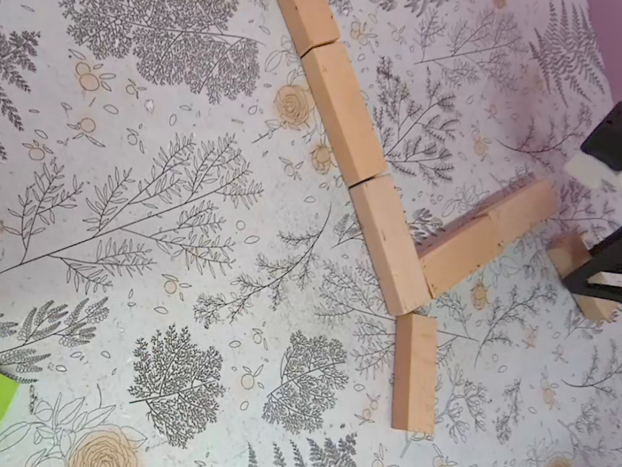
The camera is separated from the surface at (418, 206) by 41 centimeters.
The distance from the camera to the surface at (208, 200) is 30 centimeters.
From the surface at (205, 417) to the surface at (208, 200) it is 12 centimeters.
